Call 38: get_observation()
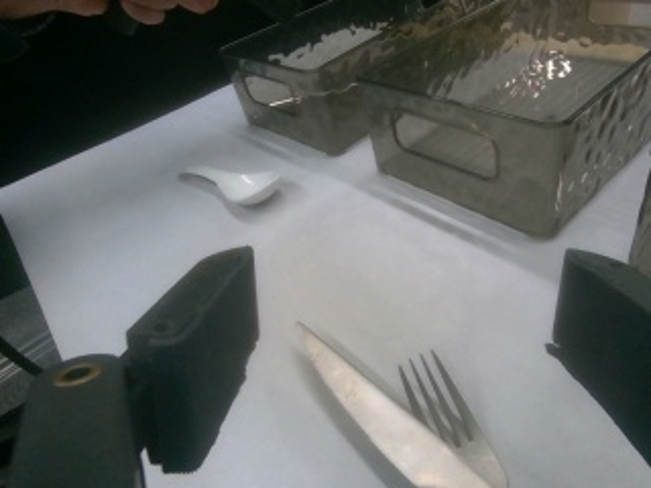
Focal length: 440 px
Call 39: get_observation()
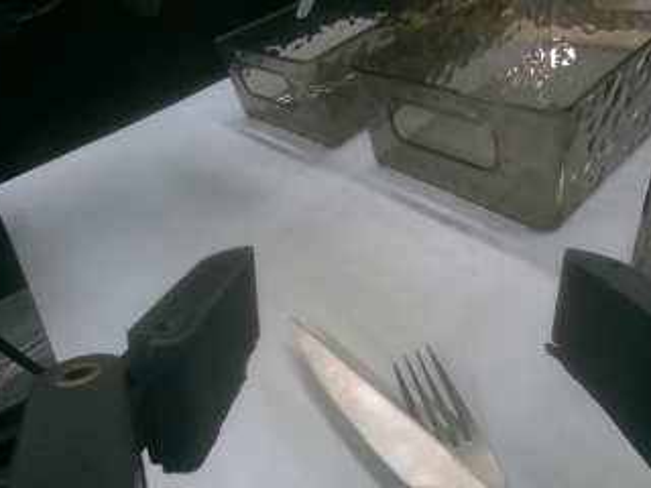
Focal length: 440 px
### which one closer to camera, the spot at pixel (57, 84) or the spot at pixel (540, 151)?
The spot at pixel (540, 151).

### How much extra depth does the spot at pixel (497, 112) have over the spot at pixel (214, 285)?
Approx. 134 millimeters.

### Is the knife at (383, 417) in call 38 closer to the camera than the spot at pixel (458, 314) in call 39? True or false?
True.

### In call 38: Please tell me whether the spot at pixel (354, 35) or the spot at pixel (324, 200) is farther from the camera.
The spot at pixel (354, 35).

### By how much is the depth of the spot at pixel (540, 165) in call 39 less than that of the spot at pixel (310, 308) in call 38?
42 millimeters.

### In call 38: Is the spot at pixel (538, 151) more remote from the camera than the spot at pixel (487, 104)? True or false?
False.

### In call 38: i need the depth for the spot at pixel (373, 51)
Approx. 355 millimeters.

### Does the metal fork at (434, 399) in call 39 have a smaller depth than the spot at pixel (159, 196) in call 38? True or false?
True.

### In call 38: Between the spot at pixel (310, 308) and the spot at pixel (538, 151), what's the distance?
Approx. 149 millimeters.

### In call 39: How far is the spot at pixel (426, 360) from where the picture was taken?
Approx. 205 millimeters.

